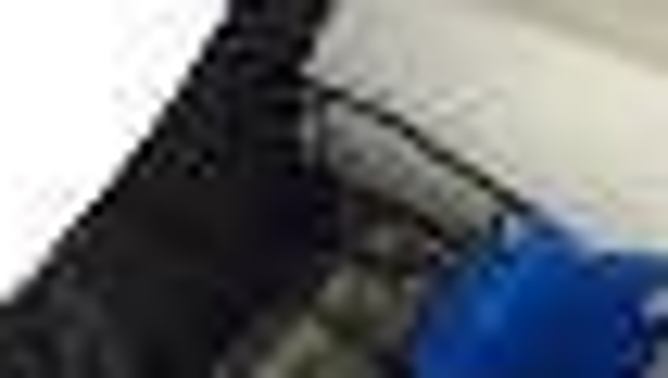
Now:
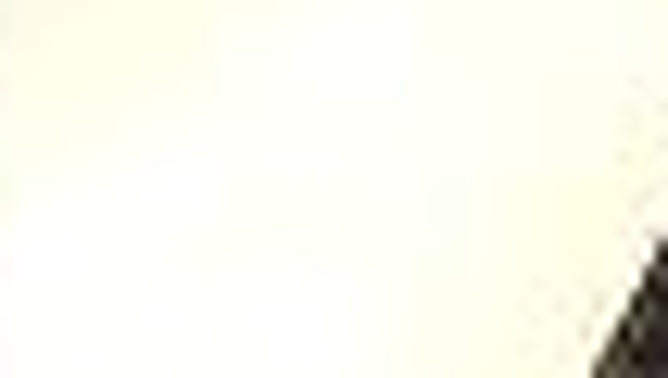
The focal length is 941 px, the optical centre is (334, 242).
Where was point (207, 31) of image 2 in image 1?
out of view
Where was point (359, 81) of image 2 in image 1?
out of view
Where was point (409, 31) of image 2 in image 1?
out of view
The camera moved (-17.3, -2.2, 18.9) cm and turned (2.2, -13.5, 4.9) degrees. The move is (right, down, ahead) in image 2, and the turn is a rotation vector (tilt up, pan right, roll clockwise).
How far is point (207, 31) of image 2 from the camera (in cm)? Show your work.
Same point in image 1: out of view, so can't triangulate
Estimated depth ≈ 20.6 cm
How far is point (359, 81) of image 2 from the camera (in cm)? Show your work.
Same point in image 1: out of view, so can't triangulate
Estimated depth ≈ 25.5 cm
